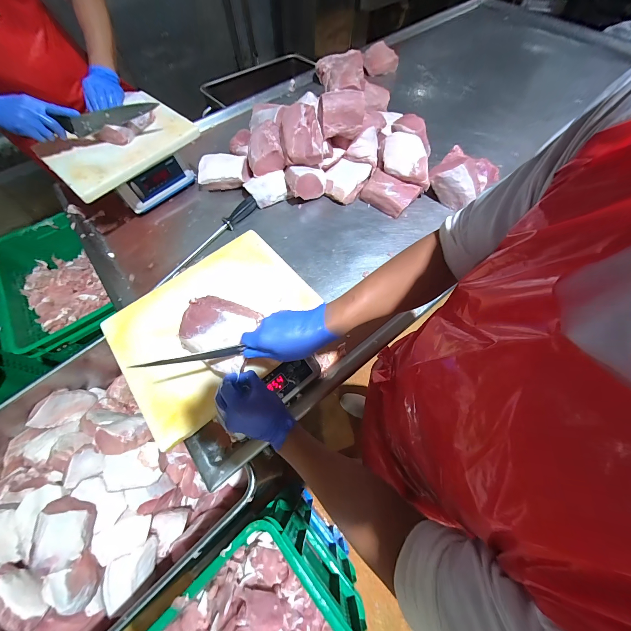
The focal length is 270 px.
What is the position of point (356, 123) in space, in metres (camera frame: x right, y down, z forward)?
(0.125, -0.592, 0.829)

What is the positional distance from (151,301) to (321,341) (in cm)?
39.8

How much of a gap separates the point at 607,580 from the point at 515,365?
100 mm

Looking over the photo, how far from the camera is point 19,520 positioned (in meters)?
0.703

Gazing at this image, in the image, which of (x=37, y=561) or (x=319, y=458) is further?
(x=37, y=561)

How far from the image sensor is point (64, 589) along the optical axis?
0.638 metres

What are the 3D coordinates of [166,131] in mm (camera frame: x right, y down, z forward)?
(-439, -541, 792)

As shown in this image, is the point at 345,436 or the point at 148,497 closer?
the point at 148,497

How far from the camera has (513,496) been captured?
0.156 m

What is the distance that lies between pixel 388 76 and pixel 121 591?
2.039 metres

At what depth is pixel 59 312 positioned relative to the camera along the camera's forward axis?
36.86 inches

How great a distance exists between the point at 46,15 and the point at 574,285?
142.7 centimetres

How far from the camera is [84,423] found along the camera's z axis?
834 millimetres

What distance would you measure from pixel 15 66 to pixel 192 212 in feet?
2.008

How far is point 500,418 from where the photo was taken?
17.5cm

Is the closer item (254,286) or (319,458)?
(319,458)

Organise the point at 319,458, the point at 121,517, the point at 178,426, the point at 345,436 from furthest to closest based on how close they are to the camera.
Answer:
1. the point at 345,436
2. the point at 121,517
3. the point at 178,426
4. the point at 319,458

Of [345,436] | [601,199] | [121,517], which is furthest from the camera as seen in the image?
[345,436]

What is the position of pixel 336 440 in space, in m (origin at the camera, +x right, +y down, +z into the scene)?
(0.104, 0.619, 1.336)

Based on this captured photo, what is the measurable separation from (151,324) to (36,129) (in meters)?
0.637

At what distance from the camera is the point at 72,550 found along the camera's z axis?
64.9 cm

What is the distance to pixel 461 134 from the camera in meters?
1.001

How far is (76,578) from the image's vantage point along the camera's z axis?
2.137 feet
